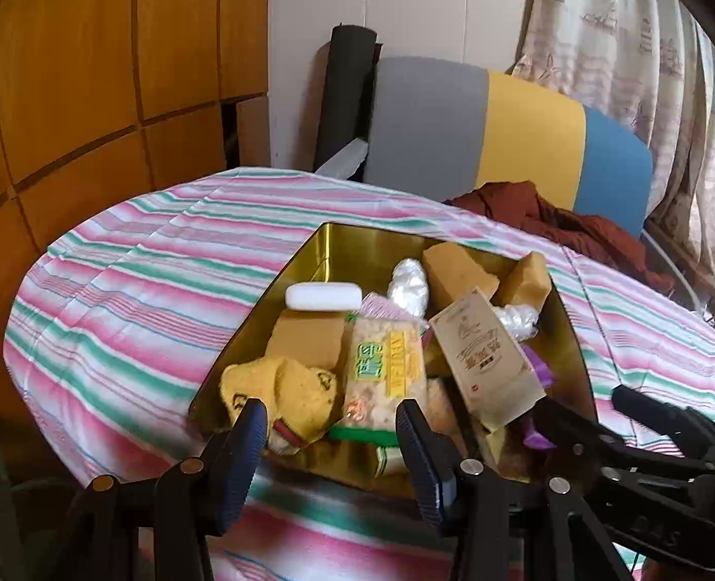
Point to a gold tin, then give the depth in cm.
(256, 317), 22.8 centimetres
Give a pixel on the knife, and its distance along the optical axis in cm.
This photo doesn't show any knife.
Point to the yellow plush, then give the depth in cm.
(282, 388), 16.9 centimetres
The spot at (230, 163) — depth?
103.0 centimetres.
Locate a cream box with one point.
(485, 358)
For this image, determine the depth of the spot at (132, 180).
58.7 centimetres.
